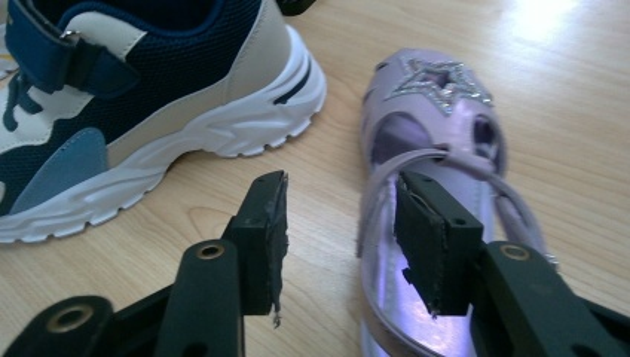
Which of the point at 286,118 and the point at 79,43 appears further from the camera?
the point at 286,118

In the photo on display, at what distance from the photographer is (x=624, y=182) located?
0.168 meters

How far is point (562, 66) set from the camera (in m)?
0.216

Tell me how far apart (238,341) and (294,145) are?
157 mm

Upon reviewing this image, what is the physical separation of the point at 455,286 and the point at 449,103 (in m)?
0.088

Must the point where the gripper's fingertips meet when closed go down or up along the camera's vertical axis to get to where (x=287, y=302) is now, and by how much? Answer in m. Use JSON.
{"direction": "down", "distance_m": 0.049}

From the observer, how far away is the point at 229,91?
0.162 meters

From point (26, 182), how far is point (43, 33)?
0.250 feet

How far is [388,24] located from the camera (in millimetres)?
256

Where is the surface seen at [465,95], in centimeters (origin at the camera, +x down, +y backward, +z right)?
(-3.6, -14.0, 6.7)

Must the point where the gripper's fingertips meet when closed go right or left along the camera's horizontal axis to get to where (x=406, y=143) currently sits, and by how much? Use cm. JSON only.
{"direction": "right", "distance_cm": 3.0}

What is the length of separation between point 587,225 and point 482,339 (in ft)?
0.436

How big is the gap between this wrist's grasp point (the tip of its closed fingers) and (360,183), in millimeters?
70

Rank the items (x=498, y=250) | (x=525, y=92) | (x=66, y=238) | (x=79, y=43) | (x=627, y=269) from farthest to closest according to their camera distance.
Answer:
1. (x=525, y=92)
2. (x=66, y=238)
3. (x=627, y=269)
4. (x=79, y=43)
5. (x=498, y=250)

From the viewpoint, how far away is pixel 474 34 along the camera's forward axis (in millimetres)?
241

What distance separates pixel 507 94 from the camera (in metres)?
0.207

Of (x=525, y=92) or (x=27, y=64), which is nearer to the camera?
(x=27, y=64)

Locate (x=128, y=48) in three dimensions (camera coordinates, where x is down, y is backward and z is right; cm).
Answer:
(-5.3, -12.9, -7.4)

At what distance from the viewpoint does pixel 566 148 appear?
18.2 cm

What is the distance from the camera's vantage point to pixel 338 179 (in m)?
0.183

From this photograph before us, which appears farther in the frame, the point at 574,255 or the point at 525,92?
the point at 525,92

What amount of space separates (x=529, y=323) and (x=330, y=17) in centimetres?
26.9

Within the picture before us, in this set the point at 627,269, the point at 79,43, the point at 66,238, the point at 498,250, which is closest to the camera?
the point at 498,250

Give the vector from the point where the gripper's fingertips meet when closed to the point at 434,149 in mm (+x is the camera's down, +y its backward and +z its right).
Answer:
(-19, -8, 36)

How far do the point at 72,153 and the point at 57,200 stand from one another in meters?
0.030

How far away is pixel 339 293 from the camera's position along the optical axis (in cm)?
15.0

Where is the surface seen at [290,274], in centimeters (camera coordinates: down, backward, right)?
(4.6, -15.7, -1.1)
